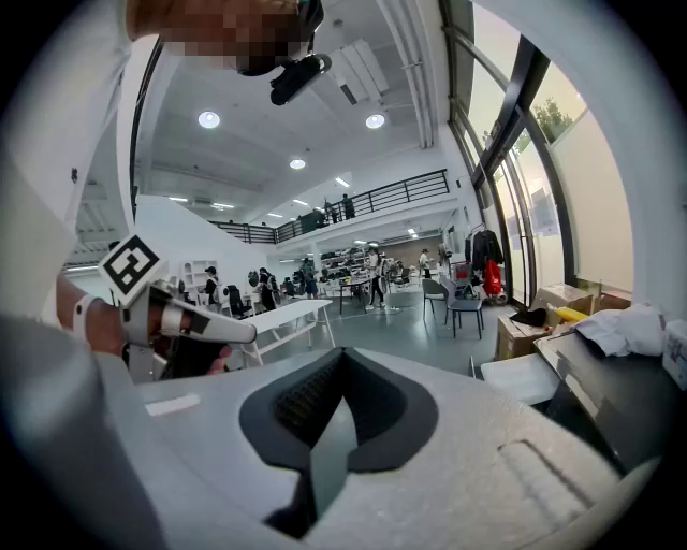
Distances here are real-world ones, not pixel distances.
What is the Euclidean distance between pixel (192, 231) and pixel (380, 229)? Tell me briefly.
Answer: The Euclidean distance from pixel (192, 231) to pixel (380, 229) measures 5.82 m.
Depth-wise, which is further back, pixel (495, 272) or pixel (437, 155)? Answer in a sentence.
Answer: Between pixel (495, 272) and pixel (437, 155), the object deeper in the scene is pixel (437, 155).
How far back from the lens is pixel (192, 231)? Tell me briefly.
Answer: Pixel (192, 231) sits 3.57 m from the camera.
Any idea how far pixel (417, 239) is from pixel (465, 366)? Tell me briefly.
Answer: As the crow flies, pixel (417, 239) to pixel (465, 366) is 5.00 m.
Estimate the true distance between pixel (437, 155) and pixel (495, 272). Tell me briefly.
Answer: Pixel (437, 155) and pixel (495, 272) are 4.03 m apart.
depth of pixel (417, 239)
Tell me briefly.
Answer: The distance between the lens and pixel (417, 239) is 5.52 m.
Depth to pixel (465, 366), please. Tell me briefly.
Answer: The z-distance from the camera to pixel (465, 366) is 1.23 m.
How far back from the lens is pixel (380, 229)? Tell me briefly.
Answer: Measured from the camera, pixel (380, 229) is 5.41 m away.
